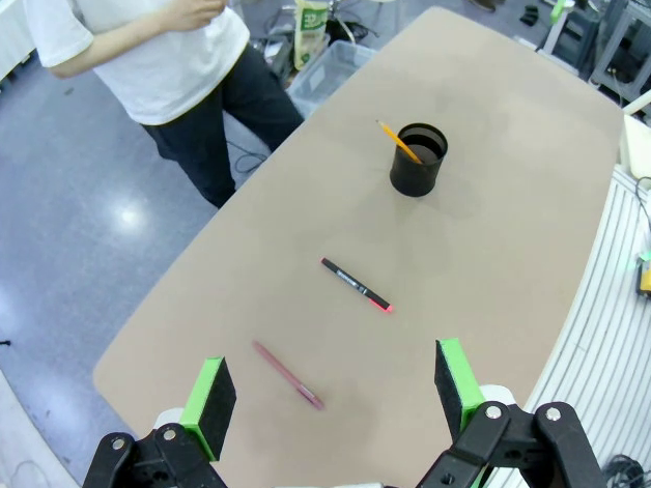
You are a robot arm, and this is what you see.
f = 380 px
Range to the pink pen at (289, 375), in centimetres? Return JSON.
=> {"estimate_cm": 52.8}
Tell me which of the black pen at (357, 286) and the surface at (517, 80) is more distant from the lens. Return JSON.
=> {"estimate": "surface at (517, 80)"}
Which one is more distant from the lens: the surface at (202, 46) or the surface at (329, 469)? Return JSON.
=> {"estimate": "surface at (202, 46)"}
